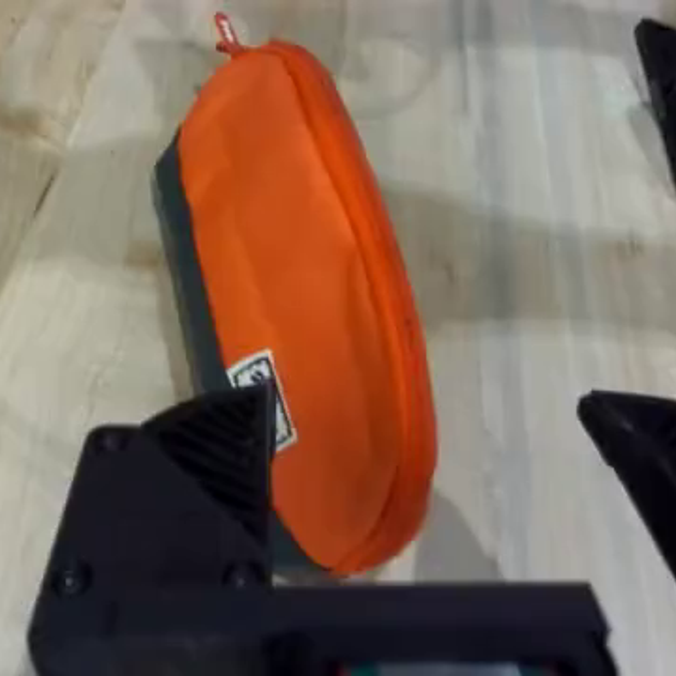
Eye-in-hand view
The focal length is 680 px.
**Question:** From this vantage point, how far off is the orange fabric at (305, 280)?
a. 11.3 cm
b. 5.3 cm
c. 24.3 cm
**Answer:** c

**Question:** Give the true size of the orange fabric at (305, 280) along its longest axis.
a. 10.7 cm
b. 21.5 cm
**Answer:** b

